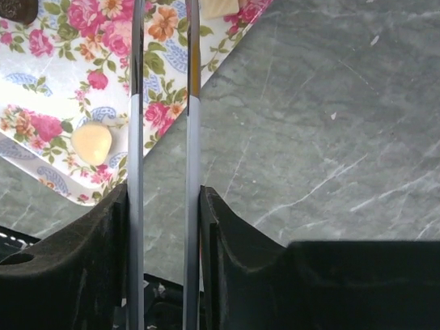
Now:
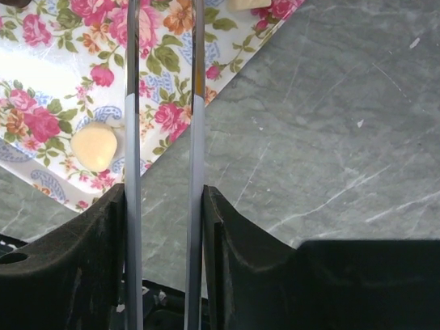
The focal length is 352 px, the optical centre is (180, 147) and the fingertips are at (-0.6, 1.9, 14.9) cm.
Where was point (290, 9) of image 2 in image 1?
[256, 14]
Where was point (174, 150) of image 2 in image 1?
[164, 145]
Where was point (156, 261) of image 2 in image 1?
[154, 254]
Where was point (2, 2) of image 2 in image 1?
[12, 19]
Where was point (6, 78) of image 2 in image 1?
[15, 85]
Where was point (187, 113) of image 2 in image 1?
[173, 110]
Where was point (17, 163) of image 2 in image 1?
[25, 161]
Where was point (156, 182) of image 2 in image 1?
[150, 176]
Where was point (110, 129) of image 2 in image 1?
[106, 127]
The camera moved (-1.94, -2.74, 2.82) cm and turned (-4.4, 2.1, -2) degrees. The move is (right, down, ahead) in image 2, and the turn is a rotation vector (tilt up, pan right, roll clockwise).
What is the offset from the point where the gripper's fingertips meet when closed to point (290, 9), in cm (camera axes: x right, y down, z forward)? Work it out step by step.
Match in image 1: (256, 14)
Lens distortion: small
With the camera's turn undone = (256, 14) rotated by (4.4, -2.1, 2) degrees = (250, -14)
Shift in x = 250 - 290 = -40 px
Pixels from centre = 250 - 180 = 70 px
Depth = (focal length * move right - pixels from centre * move ahead) / shift = (352 * (-1.94) - 70 * 2.82) / (-40) = (-682.88 - 197.4) / (-40) = -880.28 / (-40) = 22.0 cm
Right of the camera = (x - centre x) * depth / focal length = (290 - 180) * 22.0 / 352 = 6.9 cm
Down from the camera = (y - centre y) * depth / focal length = (9 - 147) * 22.0 / 352 = -8.6 cm
From the fingertips = (right, down, depth) - fingertips = (6.9, -8.6, 22.0) - (-0.6, 1.9, 14.9) = (7.5, -10.5, 7.1) cm
Is that point where the fingertips would close? no
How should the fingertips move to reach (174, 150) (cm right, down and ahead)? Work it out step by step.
Match in image 1: (164, 145)
Lens distortion: small
With the camera's turn undone = (164, 145) rotated by (4.4, -2.1, 2) degrees = (152, 117)
Shift in y = 117 - 150 = -33 px
Pixels from centre = 117 - 147 = -30 px
Depth = (focal length * move down - pixels from centre * move ahead) / shift = (352 * (-2.74) - (-30) * 2.82) / (-33) = (-964.48 - (-84.6)) / (-33) = -879.88 / (-33) = 26.7 cm
Right of the camera = (x - centre x) * depth / focal length = (174 - 180) * 26.7 / 352 = -0.5 cm
Down from the camera = (y - centre y) * depth / focal length = (150 - 147) * 26.7 / 352 = 0.2 cm
From the fingertips = (right, down, depth) - fingertips = (-0.5, 0.2, 26.7) - (-0.6, 1.9, 14.9) = (0.1, -1.7, 11.8) cm
Is that point where the fingertips would close? no
